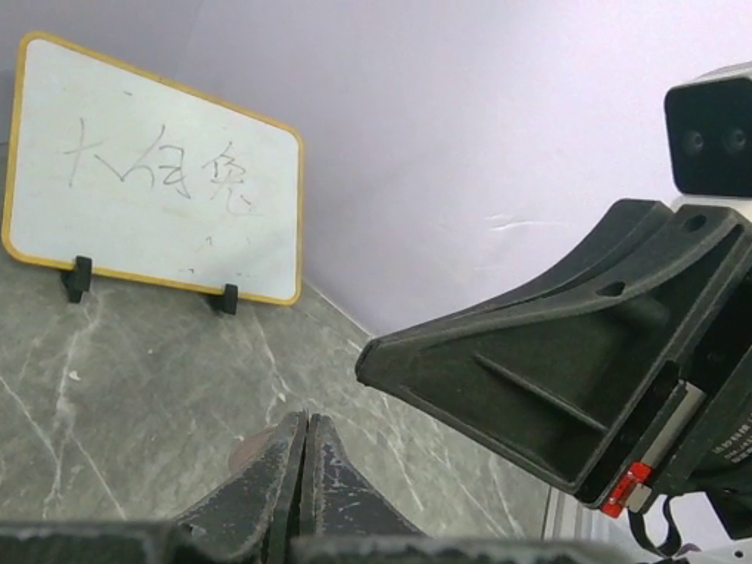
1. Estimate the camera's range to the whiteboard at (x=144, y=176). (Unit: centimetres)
55.6 centimetres.
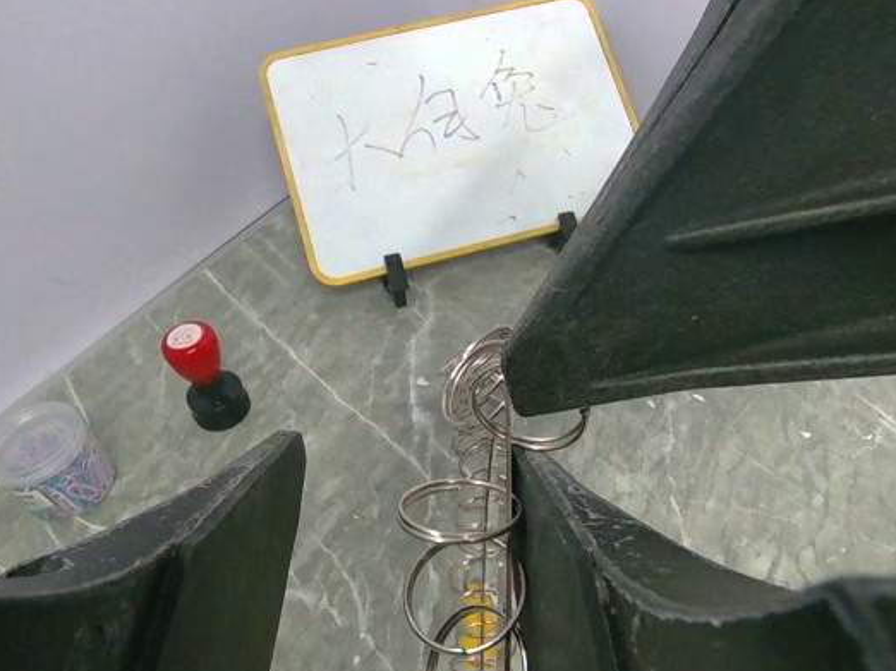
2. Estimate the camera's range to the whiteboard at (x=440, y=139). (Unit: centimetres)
55.8 centimetres.
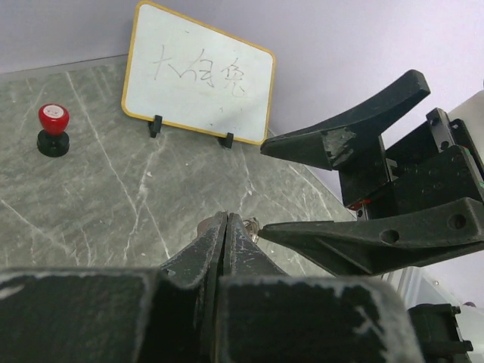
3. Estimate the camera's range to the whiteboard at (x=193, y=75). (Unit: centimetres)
56.8 centimetres.
